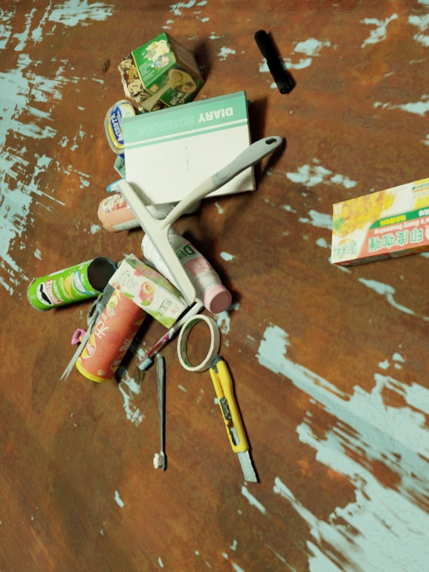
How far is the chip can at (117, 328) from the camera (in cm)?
123.5
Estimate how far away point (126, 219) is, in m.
1.208
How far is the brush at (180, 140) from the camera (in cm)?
120.9
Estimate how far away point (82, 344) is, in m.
1.300
